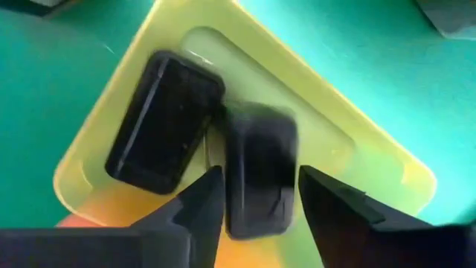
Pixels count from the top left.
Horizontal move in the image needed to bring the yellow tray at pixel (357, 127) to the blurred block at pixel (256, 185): left.
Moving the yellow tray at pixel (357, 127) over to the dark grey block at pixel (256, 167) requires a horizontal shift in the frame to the left.
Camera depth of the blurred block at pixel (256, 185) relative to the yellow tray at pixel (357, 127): closer.
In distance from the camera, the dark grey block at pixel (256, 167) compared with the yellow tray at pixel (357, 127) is closer.
